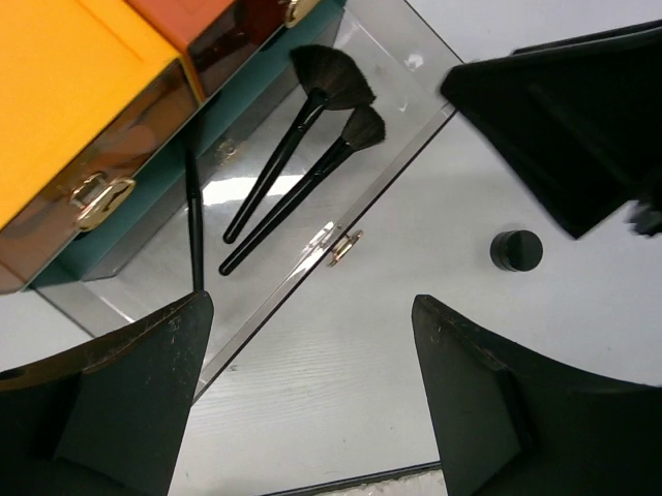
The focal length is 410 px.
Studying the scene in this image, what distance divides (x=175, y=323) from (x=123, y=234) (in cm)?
24.8

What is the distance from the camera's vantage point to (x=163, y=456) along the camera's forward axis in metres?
0.108

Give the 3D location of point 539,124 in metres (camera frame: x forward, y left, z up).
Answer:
(0.138, -0.073, 0.045)

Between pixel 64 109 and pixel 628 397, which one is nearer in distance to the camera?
pixel 628 397

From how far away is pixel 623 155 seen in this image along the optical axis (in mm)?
126

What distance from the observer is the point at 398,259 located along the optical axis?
0.445m

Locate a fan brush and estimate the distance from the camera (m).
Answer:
(309,97), 0.338 m

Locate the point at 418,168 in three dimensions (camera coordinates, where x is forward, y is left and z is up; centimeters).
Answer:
(44.9, -10.2, 9.5)

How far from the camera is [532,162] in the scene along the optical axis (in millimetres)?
144

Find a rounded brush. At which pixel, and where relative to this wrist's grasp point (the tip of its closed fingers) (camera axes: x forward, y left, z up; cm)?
(309, 186), offset (19.4, 0.9, 7.5)

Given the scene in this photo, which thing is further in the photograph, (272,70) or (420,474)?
(420,474)

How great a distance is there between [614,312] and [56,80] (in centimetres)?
57.6

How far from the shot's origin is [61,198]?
203 millimetres

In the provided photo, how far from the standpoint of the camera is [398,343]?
1.455 ft

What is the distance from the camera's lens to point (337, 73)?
0.338m

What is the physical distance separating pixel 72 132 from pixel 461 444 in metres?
0.199

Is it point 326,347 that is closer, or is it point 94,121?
point 94,121

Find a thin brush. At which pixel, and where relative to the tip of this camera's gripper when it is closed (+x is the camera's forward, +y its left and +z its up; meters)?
(196, 222), offset (0.241, 0.121, 0.048)

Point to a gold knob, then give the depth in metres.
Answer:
(348, 246), 0.435 metres

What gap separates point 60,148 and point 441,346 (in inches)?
7.22

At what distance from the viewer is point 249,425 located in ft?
1.380
